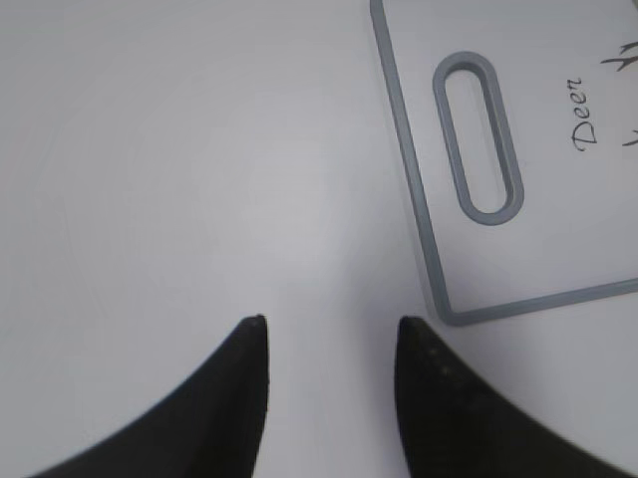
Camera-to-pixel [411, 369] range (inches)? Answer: 4 in
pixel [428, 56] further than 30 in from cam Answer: nope
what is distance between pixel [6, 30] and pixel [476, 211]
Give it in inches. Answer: 14 in
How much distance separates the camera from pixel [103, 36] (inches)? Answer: 14 in
